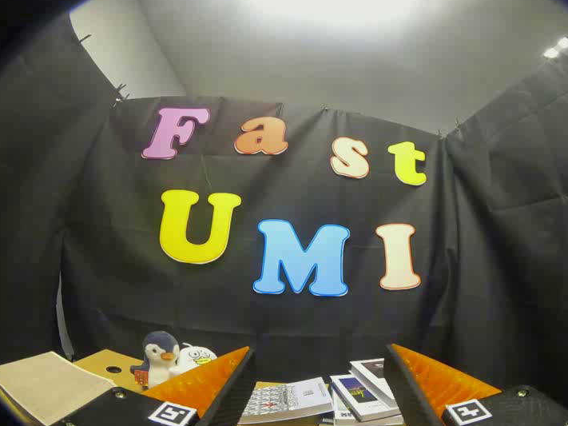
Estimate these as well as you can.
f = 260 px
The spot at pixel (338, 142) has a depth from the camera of 1203mm.
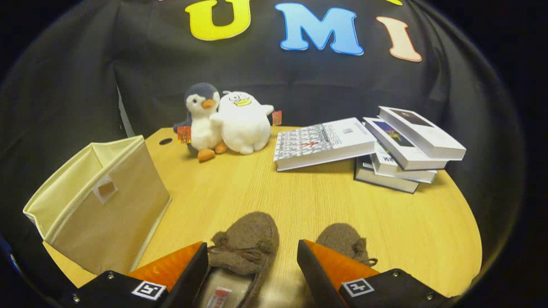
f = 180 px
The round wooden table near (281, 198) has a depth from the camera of 365mm.
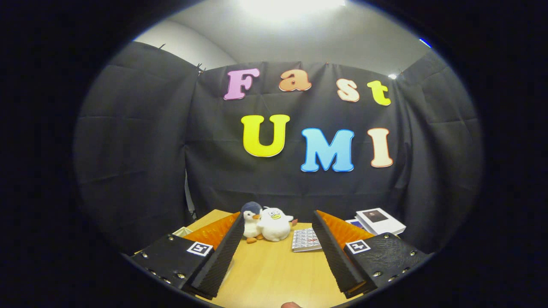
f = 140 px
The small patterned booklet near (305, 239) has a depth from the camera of 530mm.
